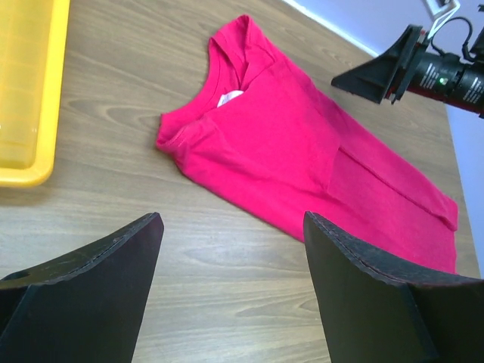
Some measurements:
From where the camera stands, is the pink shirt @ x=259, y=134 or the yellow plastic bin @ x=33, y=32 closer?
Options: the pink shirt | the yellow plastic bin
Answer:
the yellow plastic bin
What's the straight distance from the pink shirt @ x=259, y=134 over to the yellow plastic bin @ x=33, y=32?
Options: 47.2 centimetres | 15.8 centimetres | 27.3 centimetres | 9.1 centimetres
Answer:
27.3 centimetres
